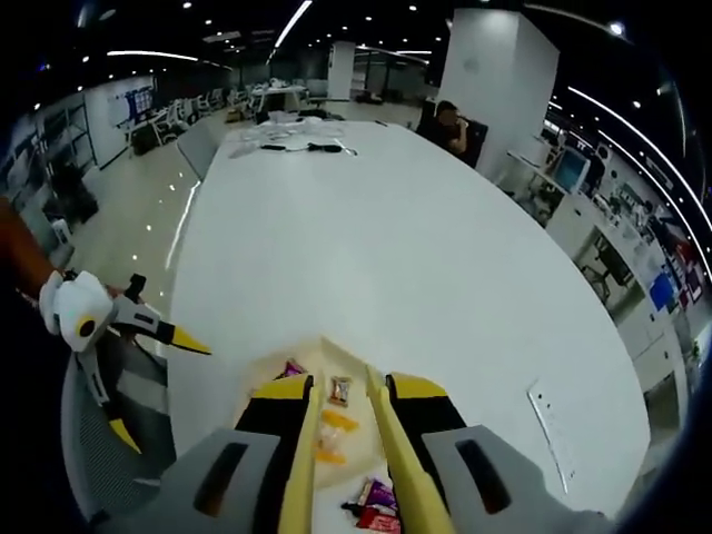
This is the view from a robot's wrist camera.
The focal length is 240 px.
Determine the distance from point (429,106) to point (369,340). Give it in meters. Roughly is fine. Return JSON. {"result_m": 3.44}
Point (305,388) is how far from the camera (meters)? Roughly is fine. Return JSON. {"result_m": 0.09}
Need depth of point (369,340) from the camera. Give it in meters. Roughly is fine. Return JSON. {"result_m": 0.36}
